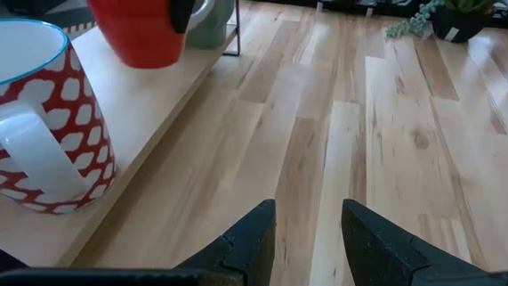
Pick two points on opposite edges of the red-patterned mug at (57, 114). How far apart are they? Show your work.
Actual span ≈ 11.9 cm
Edge pixels: (57, 27), (57, 213)
Span in pixels = 213 - 27 = 186 px
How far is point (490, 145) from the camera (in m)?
0.340
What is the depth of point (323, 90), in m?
0.408
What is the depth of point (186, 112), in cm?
35.8
